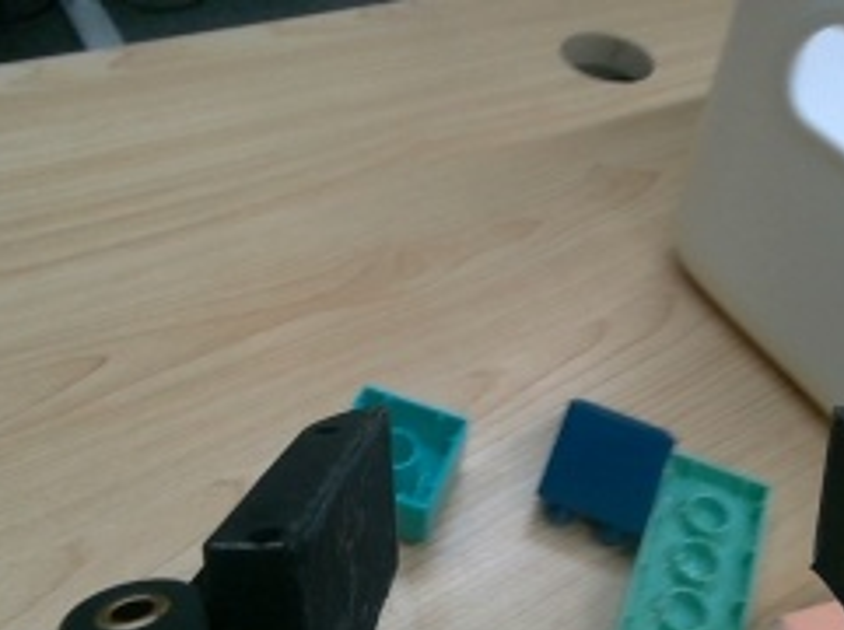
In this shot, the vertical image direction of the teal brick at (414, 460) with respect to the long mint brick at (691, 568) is up.
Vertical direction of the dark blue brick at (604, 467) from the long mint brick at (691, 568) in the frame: up
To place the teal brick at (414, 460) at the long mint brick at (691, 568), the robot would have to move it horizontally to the right in the image.
